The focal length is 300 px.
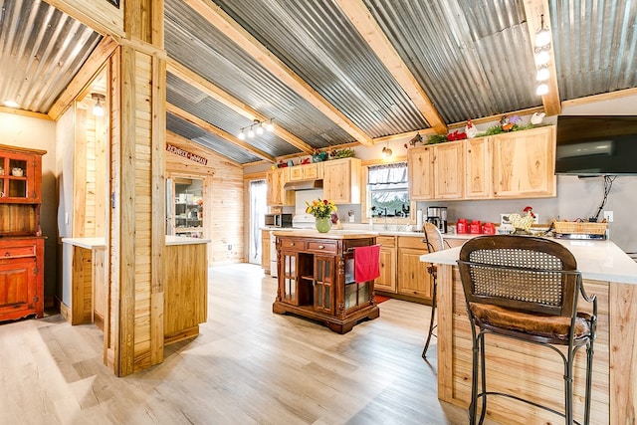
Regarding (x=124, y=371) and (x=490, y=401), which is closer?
(x=490, y=401)

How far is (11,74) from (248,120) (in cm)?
326

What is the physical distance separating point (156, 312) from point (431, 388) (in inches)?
87.2

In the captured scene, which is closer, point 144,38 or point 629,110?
point 144,38

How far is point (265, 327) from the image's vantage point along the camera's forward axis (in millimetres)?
3359

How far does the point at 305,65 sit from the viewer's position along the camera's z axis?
13.0ft

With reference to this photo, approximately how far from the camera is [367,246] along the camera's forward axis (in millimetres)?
3527

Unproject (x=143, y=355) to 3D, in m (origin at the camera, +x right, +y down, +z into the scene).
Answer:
(-1.40, 1.15, 2.45)

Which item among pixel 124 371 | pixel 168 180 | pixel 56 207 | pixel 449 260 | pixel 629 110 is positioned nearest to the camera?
pixel 449 260

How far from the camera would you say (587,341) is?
1.39 m

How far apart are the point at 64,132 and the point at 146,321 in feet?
10.5

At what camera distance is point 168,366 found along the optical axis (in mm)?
2492

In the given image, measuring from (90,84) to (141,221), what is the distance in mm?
1972

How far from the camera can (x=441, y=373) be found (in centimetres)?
205

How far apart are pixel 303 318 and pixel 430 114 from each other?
3274 mm

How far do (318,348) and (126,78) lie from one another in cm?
278

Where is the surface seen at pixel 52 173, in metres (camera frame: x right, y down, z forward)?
(-3.83, -0.56, 4.39)

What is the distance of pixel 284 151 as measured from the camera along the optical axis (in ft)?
22.9

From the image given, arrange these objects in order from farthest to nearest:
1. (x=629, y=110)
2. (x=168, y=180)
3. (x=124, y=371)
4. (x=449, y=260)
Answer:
(x=168, y=180), (x=629, y=110), (x=124, y=371), (x=449, y=260)

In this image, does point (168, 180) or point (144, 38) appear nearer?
point (144, 38)

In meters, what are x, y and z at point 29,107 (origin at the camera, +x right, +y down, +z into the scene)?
(-3.90, -1.41, 4.11)

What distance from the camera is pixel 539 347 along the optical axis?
67.1 inches

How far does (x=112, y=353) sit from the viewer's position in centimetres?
242
